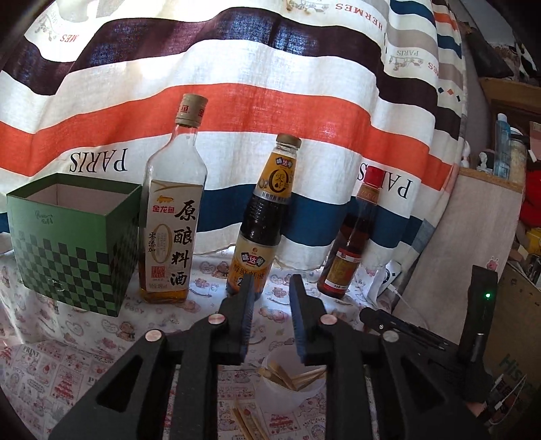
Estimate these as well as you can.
[request] Would point (95, 196) be more than 500 mm from the camera in this shot?
A. No
B. Yes
[reply] A
[request] Could you estimate how far point (404, 100) is from the camera?
A. 135 mm
B. 1156 mm
C. 276 mm
D. 565 mm
[reply] C
[request] hey which is further back, point (228, 345) or point (169, 117)
A. point (228, 345)
B. point (169, 117)
[reply] B
[request] does point (97, 276) exceed 100 mm in distance from the camera
A. No
B. Yes
[reply] B
[request] Looking at this photo, what's the depth of point (210, 67)?
A. 110 mm
B. 195 mm
C. 344 mm
D. 608 mm
[reply] B
[request] What's the distance to point (312, 60) from the camera position?
A. 219 mm
B. 131 mm
C. 368 mm
D. 78 mm
[reply] A
[request] In three-dimensional space, how far apart are point (312, 60) and point (95, 196)?
A. 1749 mm
B. 813 mm
C. 378 mm
D. 3765 mm
[reply] C
[request] Tell me how far it is between point (404, 100) and point (97, 276).
A. 1058 mm
B. 536 mm
[reply] B
